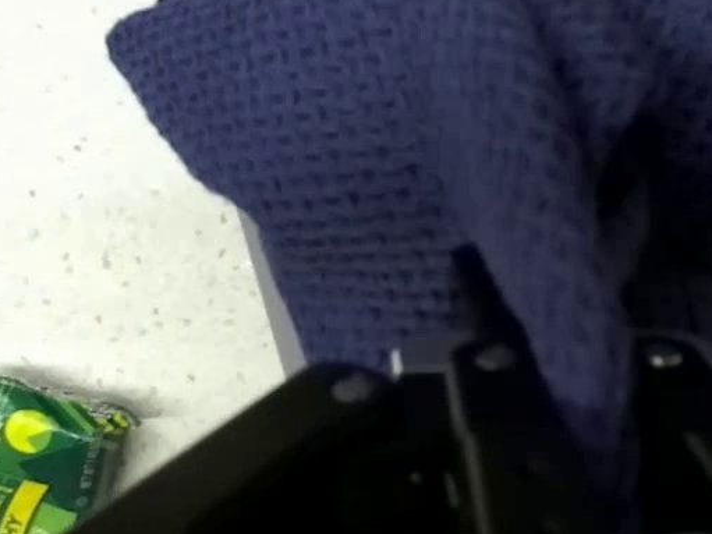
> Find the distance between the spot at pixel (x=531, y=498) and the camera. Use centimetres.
9.4 centimetres
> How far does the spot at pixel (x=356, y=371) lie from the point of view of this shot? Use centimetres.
12.7 centimetres
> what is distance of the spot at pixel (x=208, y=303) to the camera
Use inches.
12.6 inches
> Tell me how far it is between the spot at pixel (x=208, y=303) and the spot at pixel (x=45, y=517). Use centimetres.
8.8 centimetres
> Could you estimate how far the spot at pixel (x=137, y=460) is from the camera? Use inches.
13.5 inches
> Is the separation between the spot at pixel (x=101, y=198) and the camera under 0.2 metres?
no
